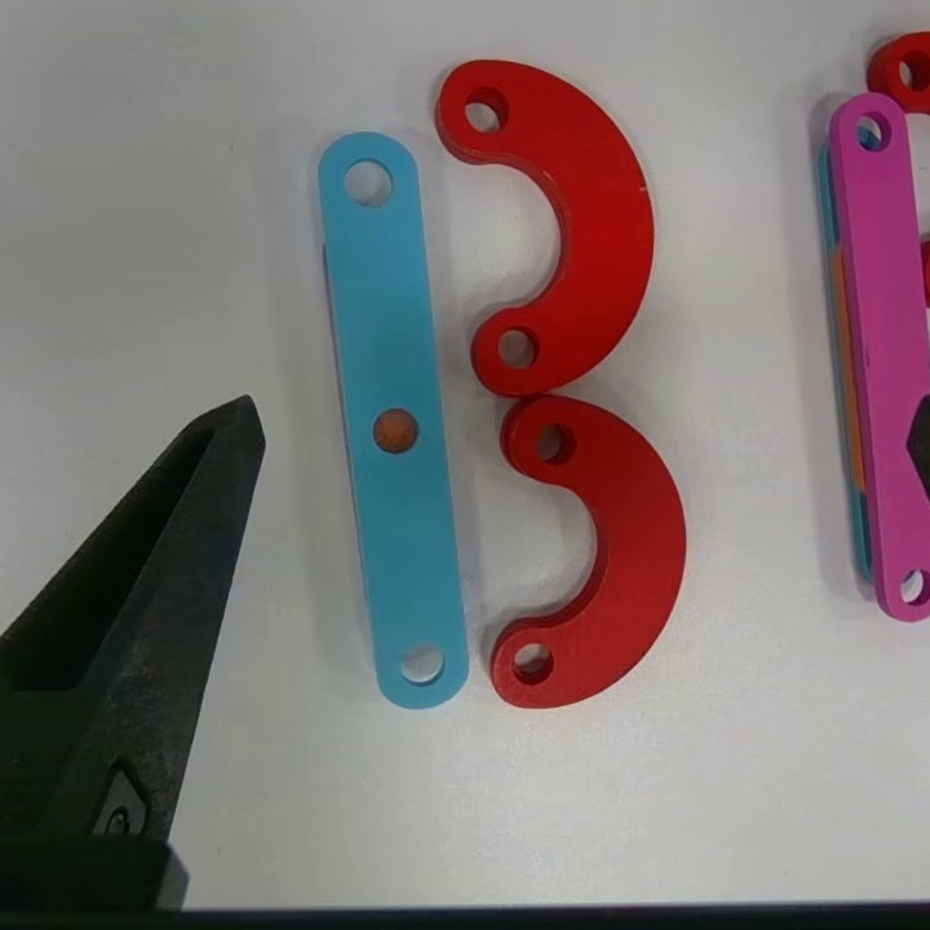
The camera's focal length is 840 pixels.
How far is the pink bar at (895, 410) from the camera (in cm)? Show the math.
Physical size: about 13.0 cm
Edges: (864, 95), (917, 619)
Size in pixels = sqrt((917 - 864)^2 + (619 - 95)^2) = 527 px
Distance from the camera = focal length * physical size / size in pixels = 840 * 13.0 / 527 = 20.7 cm
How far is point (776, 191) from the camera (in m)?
0.205
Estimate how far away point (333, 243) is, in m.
0.168
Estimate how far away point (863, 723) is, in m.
0.223
